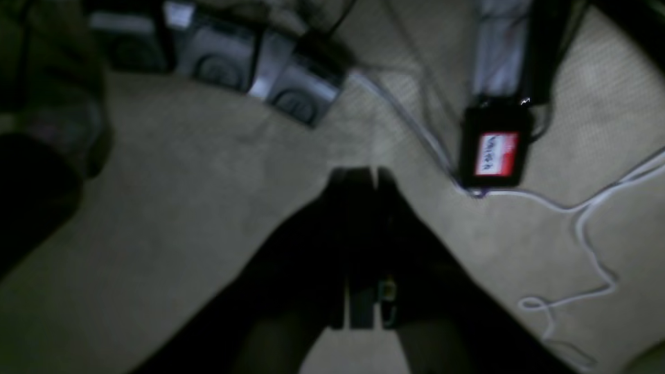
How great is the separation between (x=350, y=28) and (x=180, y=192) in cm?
45.5

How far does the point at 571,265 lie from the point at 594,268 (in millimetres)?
51

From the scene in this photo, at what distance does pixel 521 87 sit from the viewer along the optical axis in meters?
0.526

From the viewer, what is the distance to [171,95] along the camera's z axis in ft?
2.125

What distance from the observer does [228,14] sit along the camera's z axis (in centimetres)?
57.0

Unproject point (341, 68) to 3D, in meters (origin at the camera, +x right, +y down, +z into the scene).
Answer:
(0.016, -0.184, 0.591)

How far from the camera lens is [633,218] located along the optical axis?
71.3 centimetres

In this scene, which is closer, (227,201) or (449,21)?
(449,21)

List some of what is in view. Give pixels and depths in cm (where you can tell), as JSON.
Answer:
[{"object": "thin white cable", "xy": [581, 220]}, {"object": "beige carpeted floor", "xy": [183, 205], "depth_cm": 78.3}]

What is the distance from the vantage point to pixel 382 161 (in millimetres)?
693

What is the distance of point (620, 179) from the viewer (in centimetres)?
67.1

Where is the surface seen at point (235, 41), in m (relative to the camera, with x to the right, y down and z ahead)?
(-0.138, -0.210, 0.557)

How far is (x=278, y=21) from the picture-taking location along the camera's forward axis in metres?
0.567

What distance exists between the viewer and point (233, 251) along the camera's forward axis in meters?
0.844

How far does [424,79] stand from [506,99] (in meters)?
0.129

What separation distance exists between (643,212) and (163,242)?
3.272 ft
